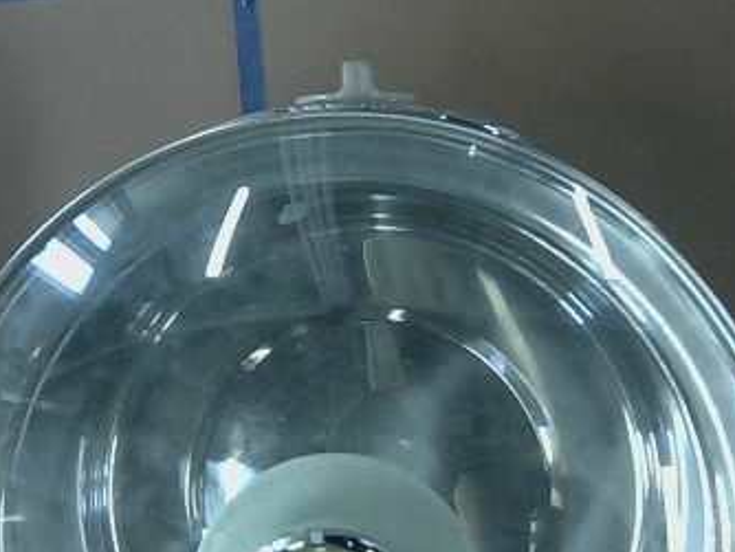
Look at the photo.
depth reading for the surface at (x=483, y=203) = 11.2 inches
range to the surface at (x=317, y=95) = 16.1 inches
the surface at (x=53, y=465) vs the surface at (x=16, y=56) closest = The surface at (x=53, y=465)
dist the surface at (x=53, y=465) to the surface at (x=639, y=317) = 7.0 inches
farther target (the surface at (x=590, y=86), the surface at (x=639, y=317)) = The surface at (x=590, y=86)
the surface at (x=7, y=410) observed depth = 11.5 inches
